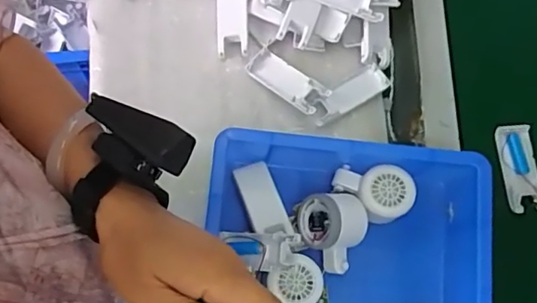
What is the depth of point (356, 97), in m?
0.62
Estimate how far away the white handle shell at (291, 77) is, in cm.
63.2
